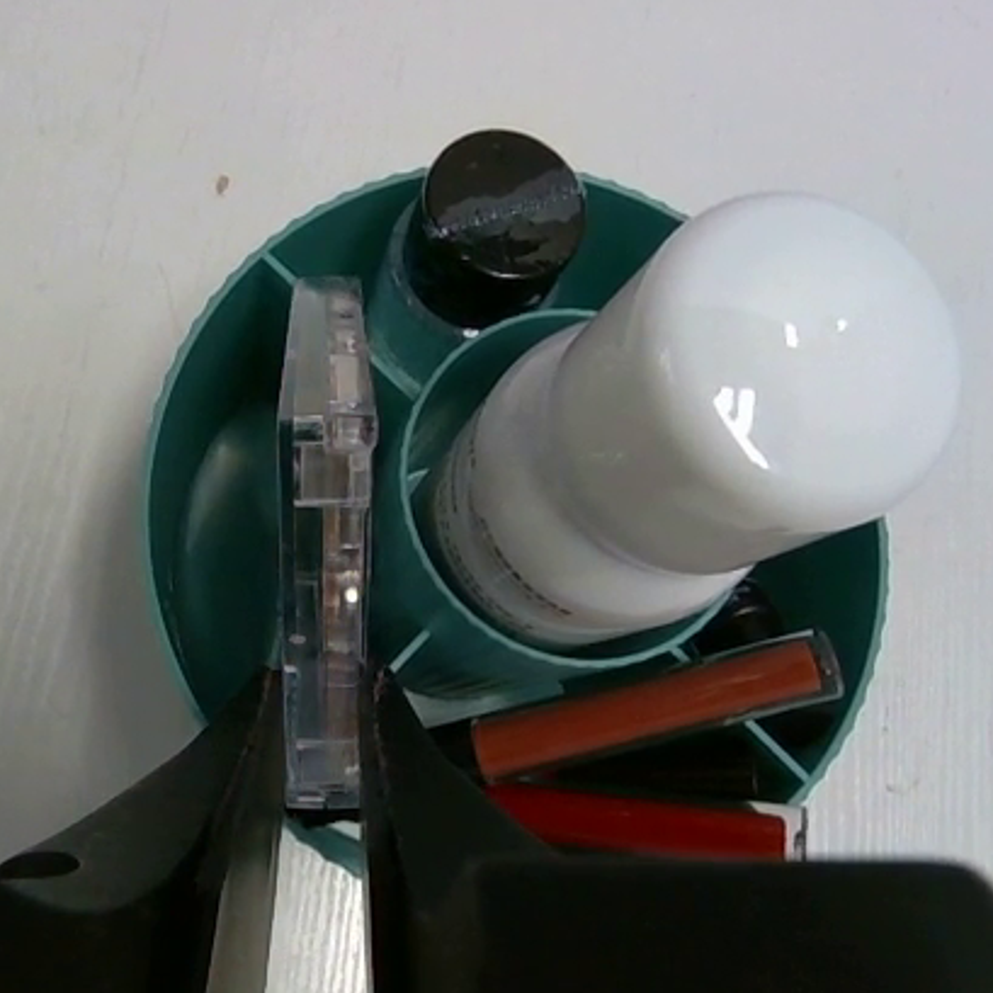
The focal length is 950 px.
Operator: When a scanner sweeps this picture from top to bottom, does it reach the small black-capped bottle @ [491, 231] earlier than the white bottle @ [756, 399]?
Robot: Yes.
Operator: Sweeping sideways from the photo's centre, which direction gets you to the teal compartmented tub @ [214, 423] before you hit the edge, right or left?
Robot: Left.
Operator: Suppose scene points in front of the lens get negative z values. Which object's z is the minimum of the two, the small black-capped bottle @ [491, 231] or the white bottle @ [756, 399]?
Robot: The small black-capped bottle.
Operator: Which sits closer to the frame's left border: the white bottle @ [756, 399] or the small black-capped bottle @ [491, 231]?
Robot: The small black-capped bottle.
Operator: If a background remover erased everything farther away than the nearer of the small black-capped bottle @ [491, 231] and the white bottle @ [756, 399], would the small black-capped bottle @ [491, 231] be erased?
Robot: Yes.
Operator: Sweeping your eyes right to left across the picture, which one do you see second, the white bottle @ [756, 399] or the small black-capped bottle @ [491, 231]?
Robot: The small black-capped bottle.
